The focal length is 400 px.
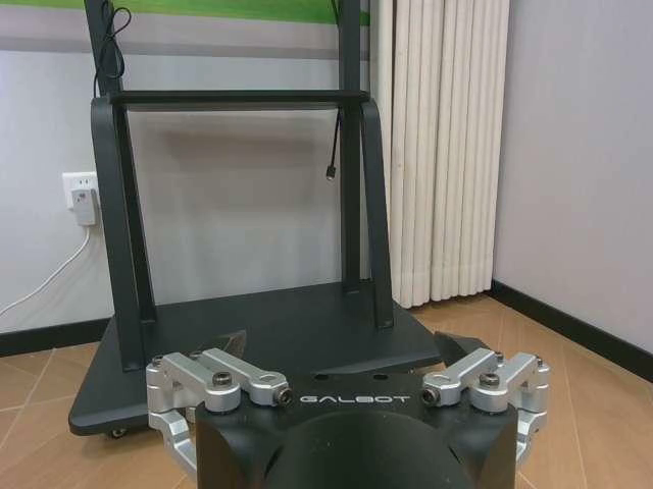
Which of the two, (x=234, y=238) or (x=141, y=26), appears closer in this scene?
(x=141, y=26)

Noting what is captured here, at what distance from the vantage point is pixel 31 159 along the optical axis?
87.8 cm

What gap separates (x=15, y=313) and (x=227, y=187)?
0.59m

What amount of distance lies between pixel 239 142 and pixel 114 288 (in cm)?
47.9

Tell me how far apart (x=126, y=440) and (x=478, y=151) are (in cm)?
105.2

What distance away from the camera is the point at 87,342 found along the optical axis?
1.01 m

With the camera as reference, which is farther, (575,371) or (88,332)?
(88,332)

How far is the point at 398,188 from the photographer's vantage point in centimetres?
103.5

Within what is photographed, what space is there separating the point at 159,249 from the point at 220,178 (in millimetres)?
239

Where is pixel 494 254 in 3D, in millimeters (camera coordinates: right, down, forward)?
(527, 23, 1215)

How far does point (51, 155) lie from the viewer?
2.913 feet

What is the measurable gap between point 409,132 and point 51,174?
0.85 meters

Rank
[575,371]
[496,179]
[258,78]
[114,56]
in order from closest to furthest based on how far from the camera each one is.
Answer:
[114,56] → [575,371] → [258,78] → [496,179]

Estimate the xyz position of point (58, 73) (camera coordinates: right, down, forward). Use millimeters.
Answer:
(-569, -374, 851)

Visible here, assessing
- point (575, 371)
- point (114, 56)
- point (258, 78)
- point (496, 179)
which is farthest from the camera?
point (496, 179)

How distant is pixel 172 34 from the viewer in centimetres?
90.1

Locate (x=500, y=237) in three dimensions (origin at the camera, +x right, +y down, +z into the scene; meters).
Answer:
(0.532, -0.027, 1.184)

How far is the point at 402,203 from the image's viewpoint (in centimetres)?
104.6

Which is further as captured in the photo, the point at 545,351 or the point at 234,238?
the point at 234,238

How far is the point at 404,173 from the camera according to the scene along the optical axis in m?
1.03

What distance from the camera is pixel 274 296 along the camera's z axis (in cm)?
106.8

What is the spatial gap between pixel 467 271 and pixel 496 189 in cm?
24.8

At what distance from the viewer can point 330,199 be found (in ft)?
3.72
